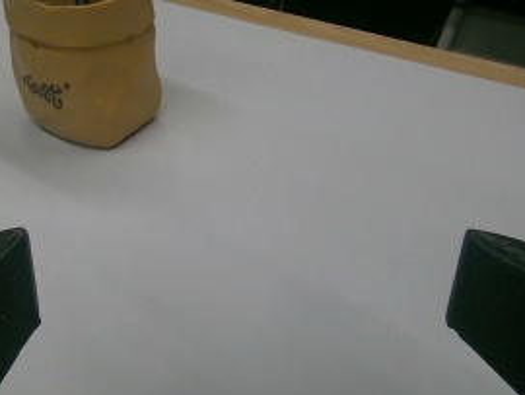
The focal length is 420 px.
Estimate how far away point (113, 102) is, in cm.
22.3
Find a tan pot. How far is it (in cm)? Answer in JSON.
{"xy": [82, 57], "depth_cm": 20.2}
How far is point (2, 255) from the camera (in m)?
0.076
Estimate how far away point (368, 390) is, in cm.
14.5
